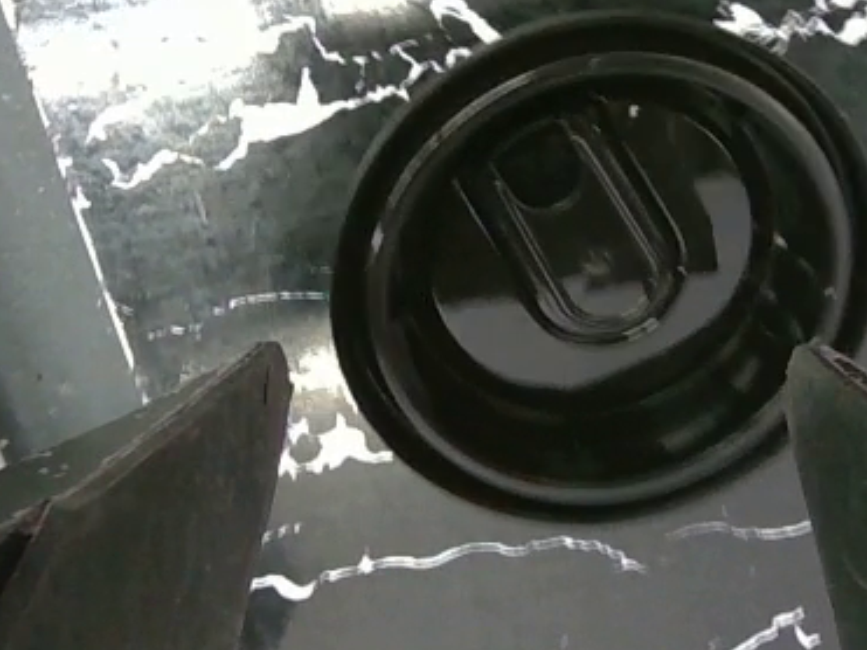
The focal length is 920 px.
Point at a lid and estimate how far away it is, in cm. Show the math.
Location: (606, 223)
Endpoints: (558, 22), (645, 501)
Size in pixels = √((645 − 558)² + (501 − 22)²) = 487 px
Real size ≈ 8.6 cm
Depth = focal length × real size ÷ size in pixels = 920 × 8.6 ÷ 487 = 16.2 cm
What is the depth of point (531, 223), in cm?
16.4
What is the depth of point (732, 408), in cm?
16.8
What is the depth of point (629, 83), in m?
0.149
